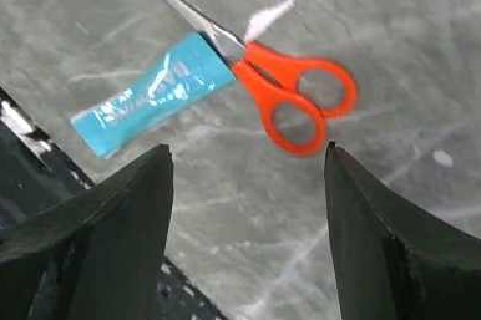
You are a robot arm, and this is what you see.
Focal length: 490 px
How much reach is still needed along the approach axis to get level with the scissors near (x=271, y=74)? 4.8 centimeters forward.
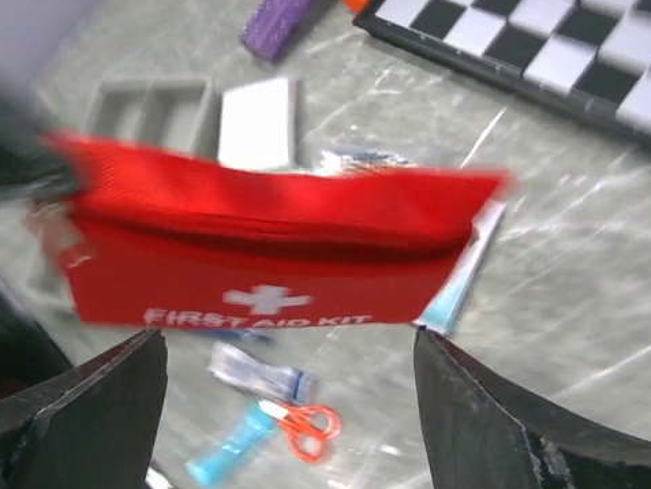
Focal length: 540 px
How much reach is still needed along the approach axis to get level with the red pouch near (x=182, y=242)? 5.5 centimeters forward.
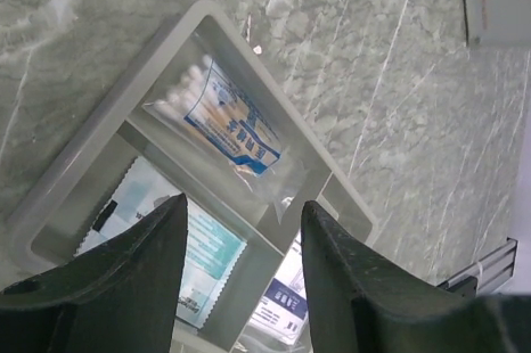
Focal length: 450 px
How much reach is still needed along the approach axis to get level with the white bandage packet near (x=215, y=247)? 4.9 centimeters forward.
